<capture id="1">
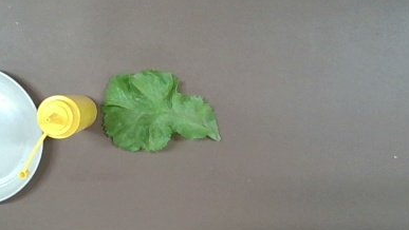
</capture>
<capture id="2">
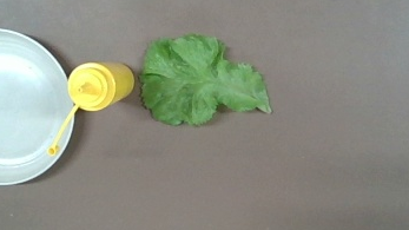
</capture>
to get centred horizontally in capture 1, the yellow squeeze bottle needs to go right.
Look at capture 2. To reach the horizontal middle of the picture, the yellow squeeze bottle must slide right.
